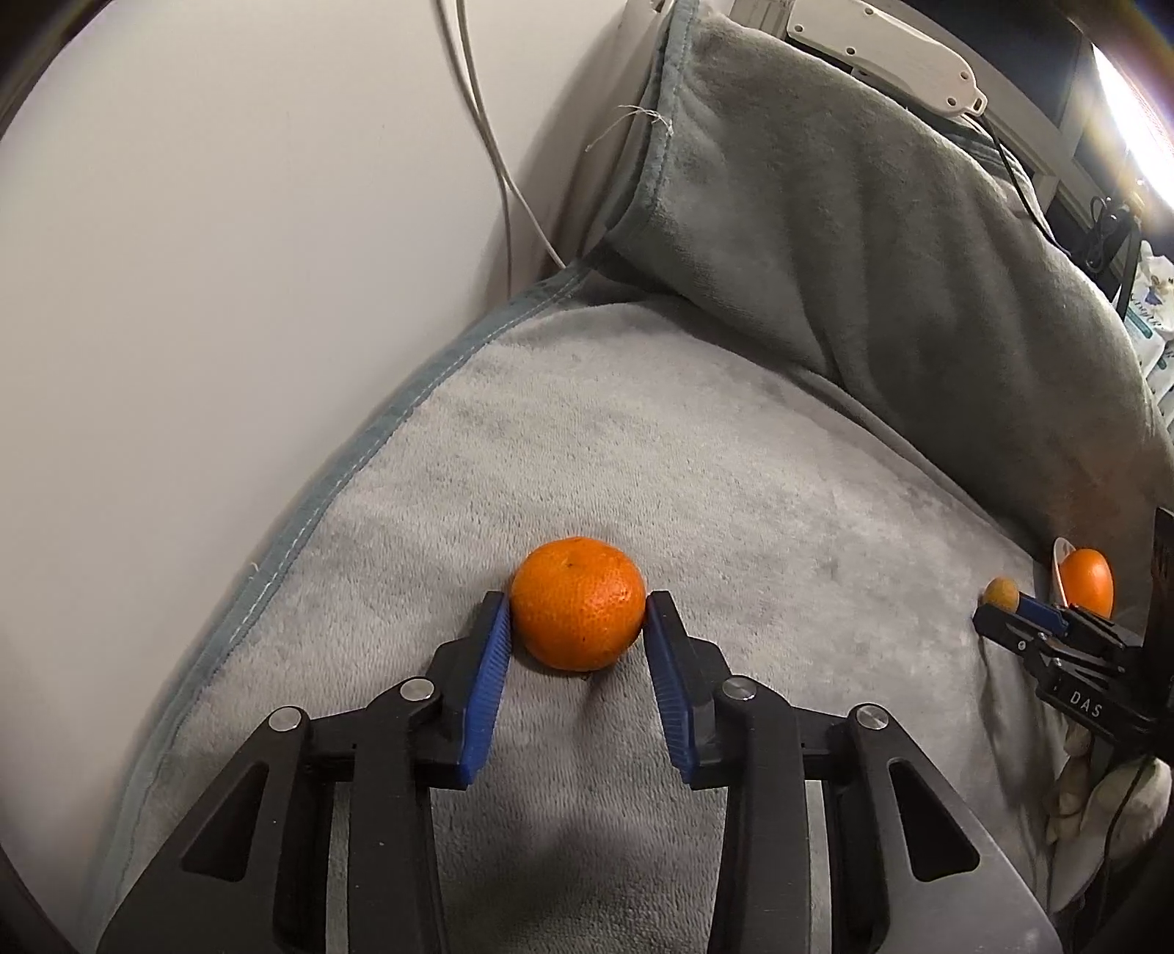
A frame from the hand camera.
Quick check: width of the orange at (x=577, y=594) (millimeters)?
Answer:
34 millimeters.
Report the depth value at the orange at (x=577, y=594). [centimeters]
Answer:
10.6 centimeters.
